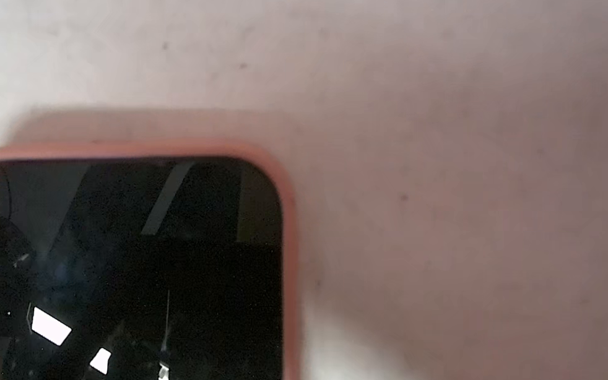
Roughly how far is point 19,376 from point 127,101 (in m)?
0.074

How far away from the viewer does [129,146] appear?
0.087 metres

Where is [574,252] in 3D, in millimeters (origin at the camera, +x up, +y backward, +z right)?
(-12, -97, 53)

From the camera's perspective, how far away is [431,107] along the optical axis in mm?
90

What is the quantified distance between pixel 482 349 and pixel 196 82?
83mm

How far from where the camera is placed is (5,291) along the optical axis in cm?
9.1

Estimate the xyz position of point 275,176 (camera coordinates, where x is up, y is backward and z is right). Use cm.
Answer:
(0.3, -8.9, -0.7)

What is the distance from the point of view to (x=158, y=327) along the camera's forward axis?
9.5cm

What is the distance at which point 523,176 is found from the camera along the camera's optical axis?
93mm

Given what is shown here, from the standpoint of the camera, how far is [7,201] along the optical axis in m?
0.086

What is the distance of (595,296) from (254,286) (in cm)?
6.9

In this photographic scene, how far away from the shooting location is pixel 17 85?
85 mm

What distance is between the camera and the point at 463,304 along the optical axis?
0.099 meters

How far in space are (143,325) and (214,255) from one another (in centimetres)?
2.5

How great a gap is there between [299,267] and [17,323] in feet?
0.238

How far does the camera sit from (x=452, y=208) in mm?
95

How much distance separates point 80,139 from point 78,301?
0.037 metres

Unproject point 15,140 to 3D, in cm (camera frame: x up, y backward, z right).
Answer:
(1.1, -8.8, -6.9)
